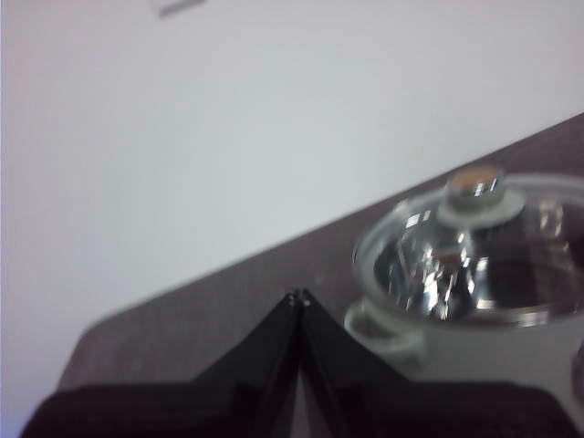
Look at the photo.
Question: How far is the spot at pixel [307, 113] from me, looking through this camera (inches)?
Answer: 30.8 inches

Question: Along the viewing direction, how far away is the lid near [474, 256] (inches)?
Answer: 17.2 inches

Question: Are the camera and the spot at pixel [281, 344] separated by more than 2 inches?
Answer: yes

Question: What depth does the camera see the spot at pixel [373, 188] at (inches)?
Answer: 34.1 inches

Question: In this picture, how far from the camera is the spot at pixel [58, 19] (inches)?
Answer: 25.4 inches

